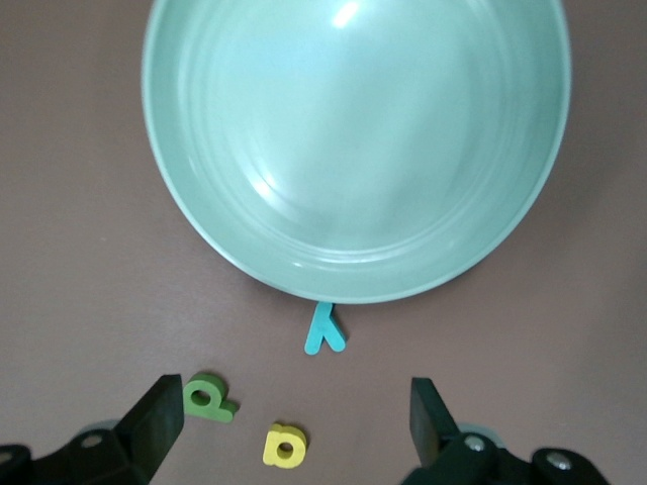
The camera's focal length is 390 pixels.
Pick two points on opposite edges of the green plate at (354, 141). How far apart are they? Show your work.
Real size ≈ 19.0 cm
Edge pixels: (154, 151), (556, 151)
Size in the image = 556 - 154 = 402 px
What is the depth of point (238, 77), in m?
0.198
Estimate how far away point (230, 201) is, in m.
0.206
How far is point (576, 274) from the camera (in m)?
0.220
